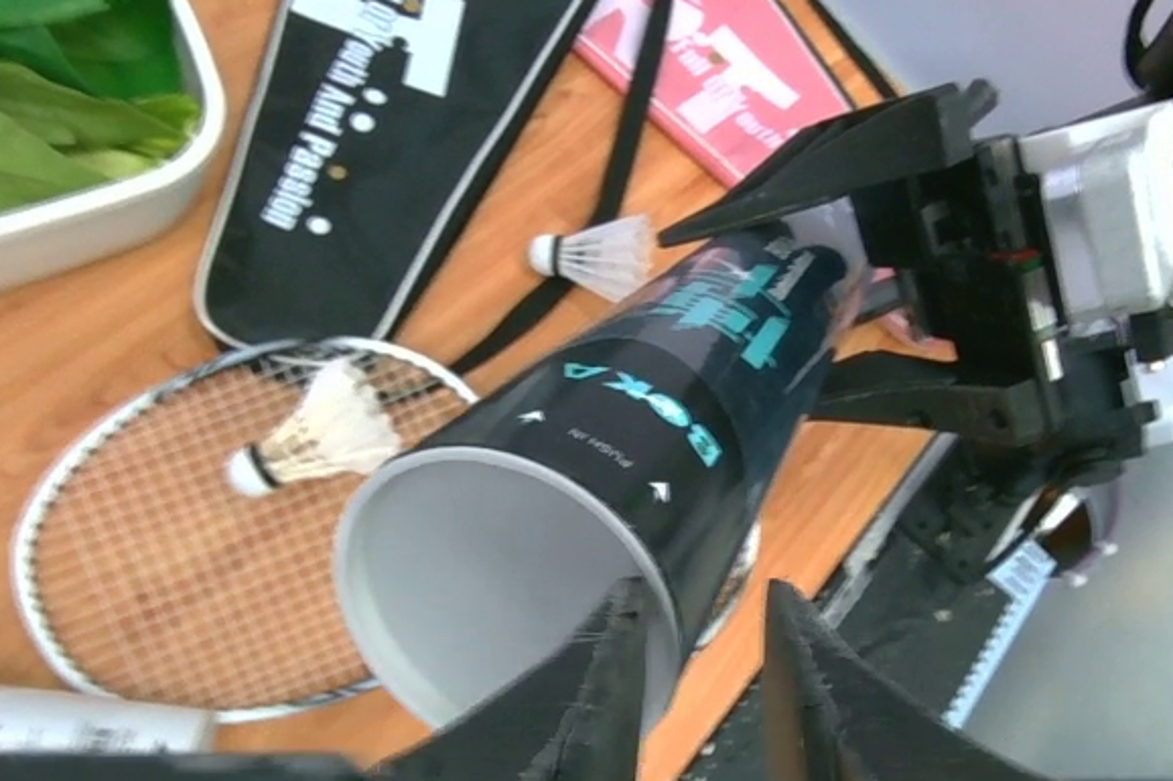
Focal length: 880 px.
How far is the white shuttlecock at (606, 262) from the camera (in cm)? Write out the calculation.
True size ≈ 7.0 cm
Endpoints: (546, 275), (650, 253)
Size in the image = √((650 − 546)² + (275 − 253)²) = 106 px
Depth = focal length × true size ÷ size in the image = 880 × 7.0 ÷ 106 = 58.1 cm
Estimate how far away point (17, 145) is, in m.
0.416
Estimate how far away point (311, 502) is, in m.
0.485
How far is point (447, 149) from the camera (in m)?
0.570
